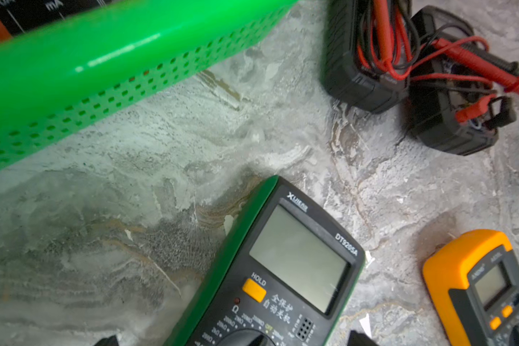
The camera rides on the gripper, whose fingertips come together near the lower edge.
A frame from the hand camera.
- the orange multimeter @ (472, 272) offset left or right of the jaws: Right: 17.9 centimeters.
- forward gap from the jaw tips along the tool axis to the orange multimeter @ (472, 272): 7.8 centimeters.
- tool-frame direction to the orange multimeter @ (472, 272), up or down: Down.
